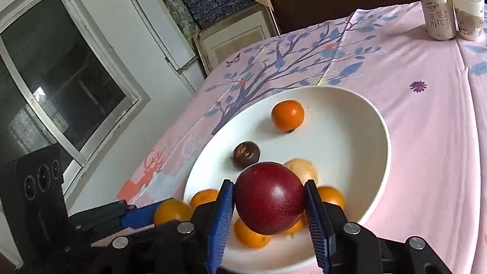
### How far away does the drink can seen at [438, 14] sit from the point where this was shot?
Approx. 27.3 centimetres.

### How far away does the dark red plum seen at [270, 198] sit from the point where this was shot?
Approx. 11.1 centimetres.

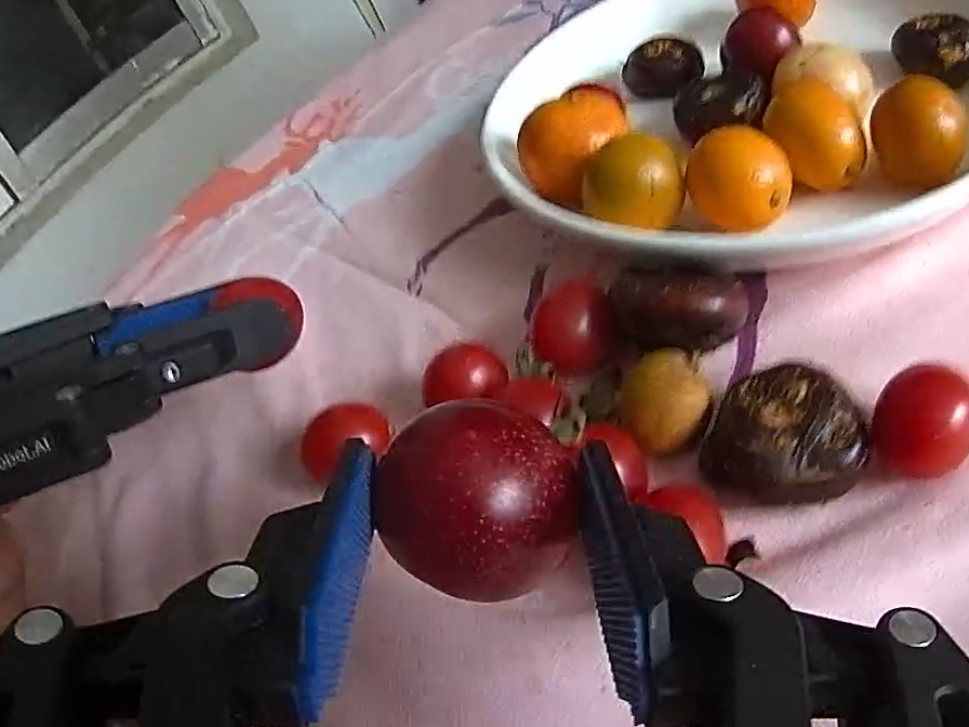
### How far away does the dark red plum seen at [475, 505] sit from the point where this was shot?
Approx. 11.0 centimetres.

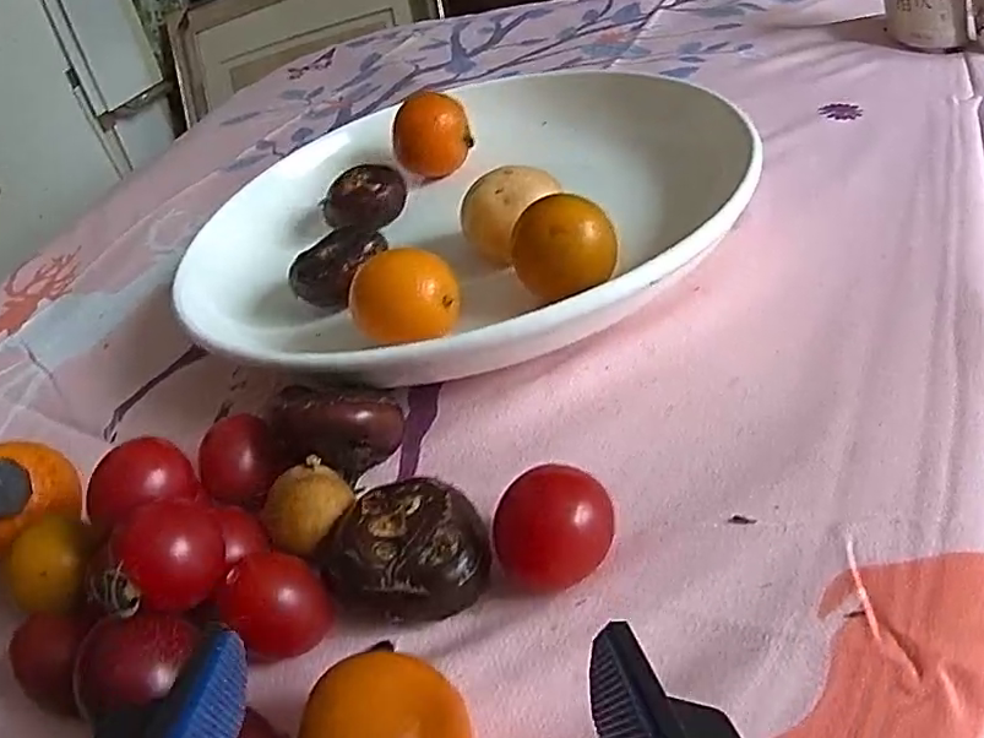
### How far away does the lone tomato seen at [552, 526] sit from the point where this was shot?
Approx. 17.4 centimetres.

